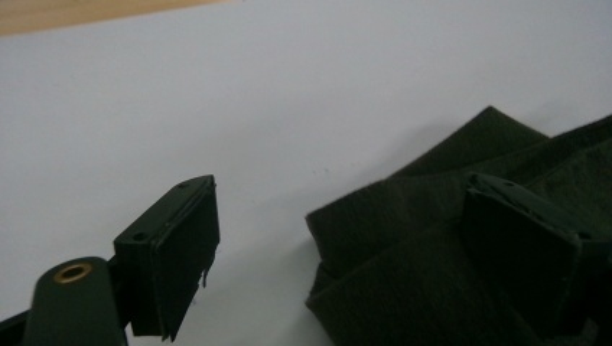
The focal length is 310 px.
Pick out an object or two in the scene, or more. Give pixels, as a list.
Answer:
- garment (433, 274)

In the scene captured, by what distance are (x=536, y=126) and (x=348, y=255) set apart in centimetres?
17.2

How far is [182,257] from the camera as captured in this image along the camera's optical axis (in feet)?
0.24

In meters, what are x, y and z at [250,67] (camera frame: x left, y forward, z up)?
(0.037, 0.204, 0.069)

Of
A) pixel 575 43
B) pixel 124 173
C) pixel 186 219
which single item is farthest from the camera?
pixel 575 43

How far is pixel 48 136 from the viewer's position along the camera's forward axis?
6.18 inches

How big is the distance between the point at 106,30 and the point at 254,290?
8.05 inches

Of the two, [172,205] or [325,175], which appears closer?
[172,205]

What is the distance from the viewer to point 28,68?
0.602 feet

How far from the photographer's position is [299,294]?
0.407 ft

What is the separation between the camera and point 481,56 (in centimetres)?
23.9

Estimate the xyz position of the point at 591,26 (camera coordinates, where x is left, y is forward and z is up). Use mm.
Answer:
(-263, 288, 136)

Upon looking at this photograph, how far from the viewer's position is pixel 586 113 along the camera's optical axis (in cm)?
21.2

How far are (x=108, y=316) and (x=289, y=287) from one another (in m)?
0.08

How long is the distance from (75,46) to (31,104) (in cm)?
5.4

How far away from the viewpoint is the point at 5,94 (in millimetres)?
170

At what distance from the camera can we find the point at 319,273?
0.11 metres

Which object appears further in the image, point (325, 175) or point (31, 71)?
point (31, 71)
